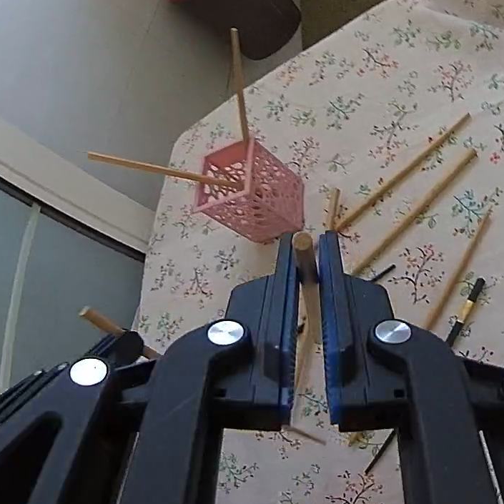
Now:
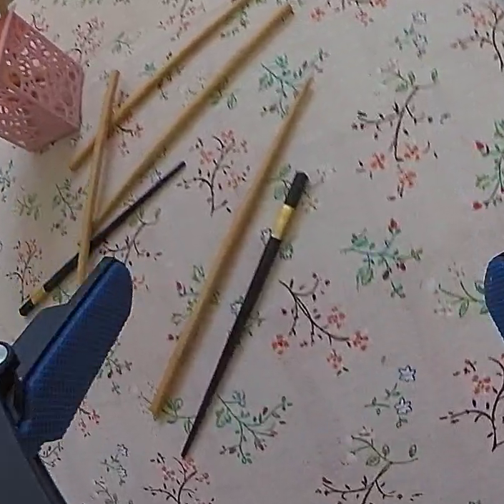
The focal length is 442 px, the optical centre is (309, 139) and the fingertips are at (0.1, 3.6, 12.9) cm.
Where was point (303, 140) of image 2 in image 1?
[482, 255]
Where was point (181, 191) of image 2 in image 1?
[391, 285]
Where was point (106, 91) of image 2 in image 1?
[328, 204]
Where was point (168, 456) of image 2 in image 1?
[353, 473]
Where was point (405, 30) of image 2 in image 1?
out of view
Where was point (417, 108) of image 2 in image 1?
out of view
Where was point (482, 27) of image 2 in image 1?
out of view
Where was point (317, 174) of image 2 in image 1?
[491, 280]
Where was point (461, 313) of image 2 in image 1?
out of view
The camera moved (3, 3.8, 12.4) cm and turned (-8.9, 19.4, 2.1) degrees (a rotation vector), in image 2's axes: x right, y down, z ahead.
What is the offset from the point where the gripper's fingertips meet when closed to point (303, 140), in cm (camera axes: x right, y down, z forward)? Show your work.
Same point in image 1: (482, 255)
Lens distortion: too large to triangulate
Depth by eye ≈ 27.4 cm
Right of the camera = (x − centre x) × depth ÷ focal length = (303 − 309) × 27.4 ÷ 442 = -0.4 cm
Down from the camera = (y − centre y) × depth ÷ focal length = (140 − 139) × 27.4 ÷ 442 = 0.1 cm
From the fingertips = (right, down, depth) − fingertips = (-0.4, 0.1, 27.4) − (0.1, 3.6, 12.9) = (-0.5, -3.5, 14.5) cm
Between the fingers? no
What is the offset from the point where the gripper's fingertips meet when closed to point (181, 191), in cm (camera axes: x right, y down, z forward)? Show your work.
Same point in image 1: (391, 285)
Lens distortion: too large to triangulate
Depth by eye ≈ 28.8 cm
Right of the camera ≈ -8.7 cm
Down from the camera ≈ 3.5 cm
From the fingertips = (right, down, depth) − fingertips = (-8.7, 3.5, 28.8) − (0.1, 3.6, 12.9) = (-8.8, -0.1, 15.9) cm
Between the fingers? no
